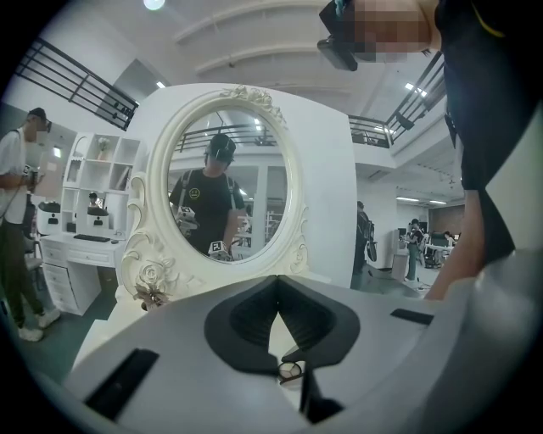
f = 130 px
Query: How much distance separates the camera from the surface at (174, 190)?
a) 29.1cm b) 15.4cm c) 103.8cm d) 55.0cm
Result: a)
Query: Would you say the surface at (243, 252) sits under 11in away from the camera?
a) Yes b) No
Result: b)
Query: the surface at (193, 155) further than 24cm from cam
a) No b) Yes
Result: b)
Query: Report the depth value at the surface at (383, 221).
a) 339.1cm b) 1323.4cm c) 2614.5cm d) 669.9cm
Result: a)
